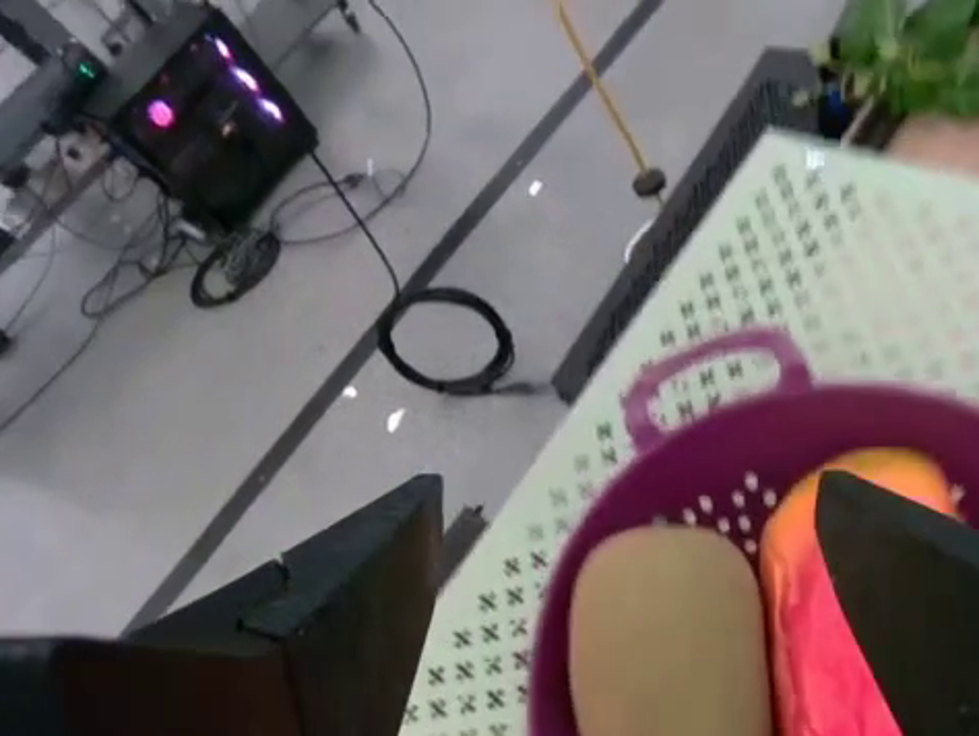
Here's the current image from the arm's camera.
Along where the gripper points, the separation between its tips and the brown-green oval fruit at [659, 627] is 1.2 inches.
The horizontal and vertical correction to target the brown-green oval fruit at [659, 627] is 0.5 inches to the right and 2.1 inches down.
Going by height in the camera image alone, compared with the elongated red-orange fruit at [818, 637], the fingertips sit higher.
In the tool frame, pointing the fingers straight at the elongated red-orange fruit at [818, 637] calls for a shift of 1.9 inches to the right and 2.2 inches down.
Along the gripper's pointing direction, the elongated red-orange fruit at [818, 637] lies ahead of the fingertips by 1.2 inches.
